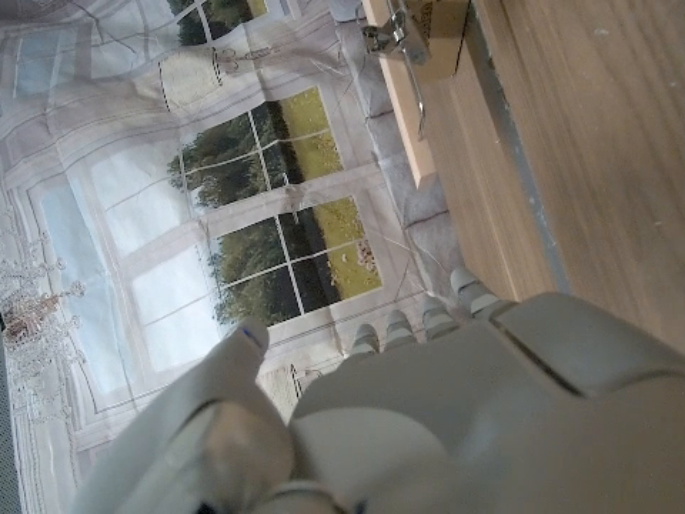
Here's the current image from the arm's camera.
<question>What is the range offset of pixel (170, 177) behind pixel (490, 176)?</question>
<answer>Roughly 23.4 centimeters farther from the camera.</answer>
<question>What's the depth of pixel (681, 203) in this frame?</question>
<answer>Roughly 12.1 centimeters from the viewpoint.</answer>
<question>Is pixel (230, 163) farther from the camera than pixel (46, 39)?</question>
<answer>no</answer>
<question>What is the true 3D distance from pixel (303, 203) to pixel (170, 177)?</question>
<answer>Around 22.4 centimeters, point to point.</answer>
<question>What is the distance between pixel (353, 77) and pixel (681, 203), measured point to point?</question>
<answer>52.4 centimeters</answer>
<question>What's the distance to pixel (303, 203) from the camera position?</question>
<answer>I'd estimate 51.1 centimeters.</answer>
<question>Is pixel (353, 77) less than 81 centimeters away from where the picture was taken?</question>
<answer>yes</answer>
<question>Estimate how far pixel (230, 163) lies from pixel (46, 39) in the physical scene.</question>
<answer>Looks like 50.9 centimeters.</answer>
